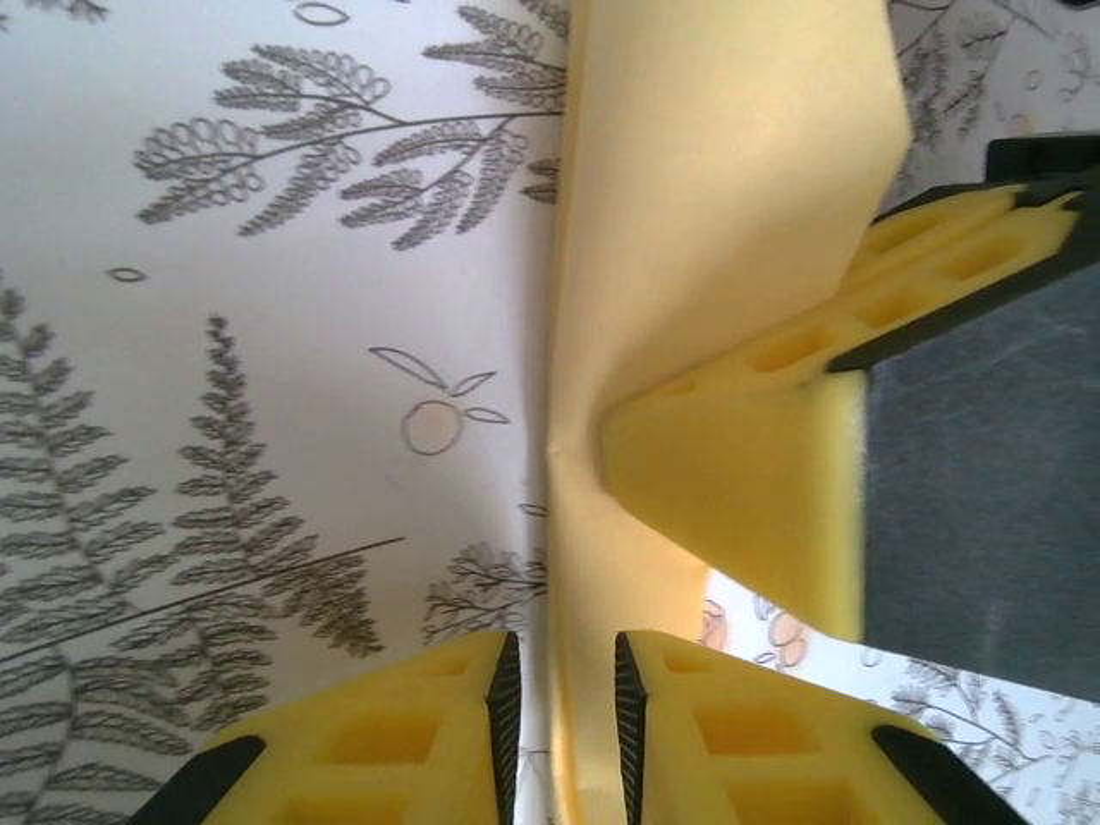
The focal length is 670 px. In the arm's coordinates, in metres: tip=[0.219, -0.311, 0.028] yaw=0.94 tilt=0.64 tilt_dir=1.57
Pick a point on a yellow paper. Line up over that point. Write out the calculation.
Yellow paper: pixel (734, 129)
Spot straight below the gripper: (523, 625)
Offset right in the picture: about 0.016 m
Offset up in the picture: about 0.070 m
Picture right, in the arm's axes = (cos(yaw), sin(yaw)) = (cos(0.94), sin(0.94)) = (0.590, 0.808)
Picture up, in the arm's axes = (-sin(yaw), cos(yaw)) = (-0.808, 0.590)
Move = offset right * picture right + offset up * picture up = 0.016 * (0.590, 0.808) + 0.070 * (-0.808, 0.590) = (-0.047, 0.054) m
Target = tip + move = (0.219, -0.311) + (-0.047, 0.054) = (0.172, -0.257) m
Length of the move = sqrt((-0.047)^2 + 0.054^2) = 0.072 m
Lined up to begin with (within 0.02 m)? 0.072 >= 0.02, so no
